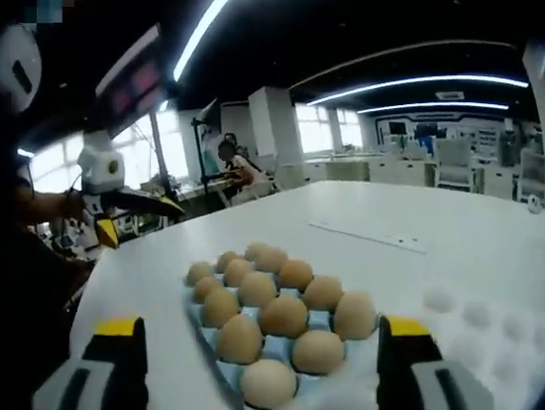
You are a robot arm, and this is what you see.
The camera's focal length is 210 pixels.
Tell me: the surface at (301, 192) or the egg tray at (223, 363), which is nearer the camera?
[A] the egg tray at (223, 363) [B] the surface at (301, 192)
[A]
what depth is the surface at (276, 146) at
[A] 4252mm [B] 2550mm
[A]
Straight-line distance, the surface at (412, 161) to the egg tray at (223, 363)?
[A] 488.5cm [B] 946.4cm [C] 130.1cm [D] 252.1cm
[D]
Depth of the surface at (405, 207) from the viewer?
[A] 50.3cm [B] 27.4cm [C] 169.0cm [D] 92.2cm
[A]
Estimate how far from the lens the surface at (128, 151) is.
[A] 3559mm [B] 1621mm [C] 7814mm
[A]
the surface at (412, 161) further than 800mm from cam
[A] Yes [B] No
[A]
